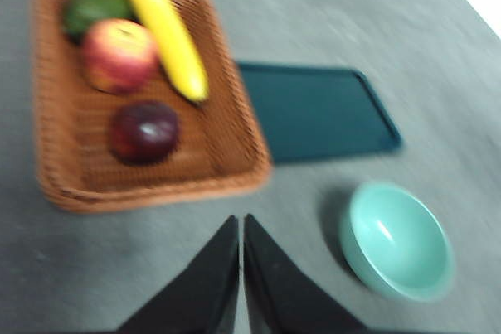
Operator: If you slide a card upward over the picture from the bottom, which of the banana or the plum disappears sooner?
Robot: The plum.
Operator: If you spun the picture half a turn, which of the plum or the apple-like fruit at pixel column 119, row 55 would sit lower in the frame?
Robot: The apple-like fruit.
Operator: Would a small pan to the left move the plum closer to the edge of the picture?
Robot: No.
